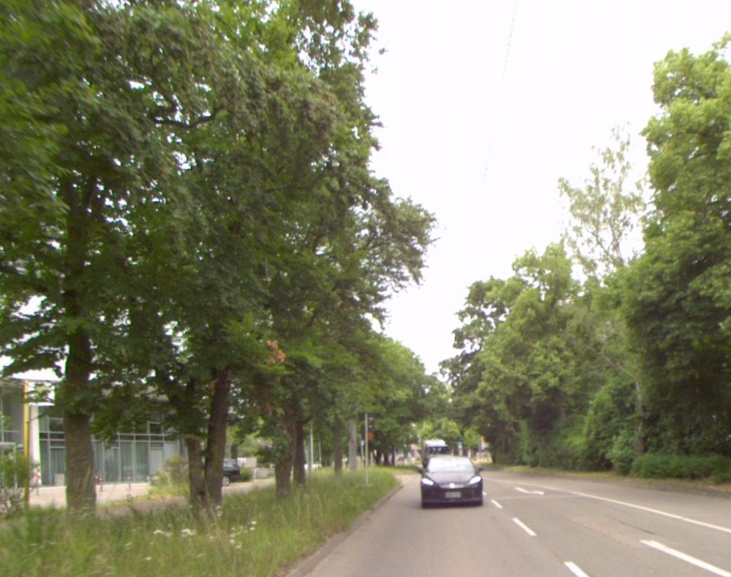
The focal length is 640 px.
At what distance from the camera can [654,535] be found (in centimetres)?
1089

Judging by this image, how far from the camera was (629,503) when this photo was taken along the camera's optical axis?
1743 centimetres

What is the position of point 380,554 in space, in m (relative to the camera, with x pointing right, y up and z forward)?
(0.25, -4.40, 10.11)

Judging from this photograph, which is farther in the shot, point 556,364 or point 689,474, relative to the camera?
point 556,364

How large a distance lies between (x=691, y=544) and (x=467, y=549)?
390 cm

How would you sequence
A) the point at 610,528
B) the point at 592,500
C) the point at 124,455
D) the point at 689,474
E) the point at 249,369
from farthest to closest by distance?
1. the point at 124,455
2. the point at 689,474
3. the point at 592,500
4. the point at 610,528
5. the point at 249,369

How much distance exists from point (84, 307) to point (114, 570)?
4.14 meters

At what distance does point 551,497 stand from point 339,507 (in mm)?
11915

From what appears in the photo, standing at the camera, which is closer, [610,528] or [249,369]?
[249,369]

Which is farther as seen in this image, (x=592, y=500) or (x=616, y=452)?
(x=616, y=452)

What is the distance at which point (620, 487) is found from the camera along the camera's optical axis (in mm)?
24554

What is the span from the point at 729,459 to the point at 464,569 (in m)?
17.4

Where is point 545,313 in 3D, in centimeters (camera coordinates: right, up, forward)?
(1056, -137, 3692)

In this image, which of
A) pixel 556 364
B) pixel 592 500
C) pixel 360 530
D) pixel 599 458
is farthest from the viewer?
pixel 556 364

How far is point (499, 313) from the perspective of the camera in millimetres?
53500

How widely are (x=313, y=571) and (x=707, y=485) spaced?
16.8 m

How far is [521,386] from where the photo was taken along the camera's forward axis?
35.0 m

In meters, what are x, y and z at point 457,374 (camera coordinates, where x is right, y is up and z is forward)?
(7.87, -7.05, 53.00)

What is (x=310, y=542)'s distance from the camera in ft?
33.7

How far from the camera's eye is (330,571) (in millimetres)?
8859

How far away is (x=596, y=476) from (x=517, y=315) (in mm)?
11351

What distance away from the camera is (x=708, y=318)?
16650 millimetres

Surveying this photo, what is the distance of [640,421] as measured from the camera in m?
26.2
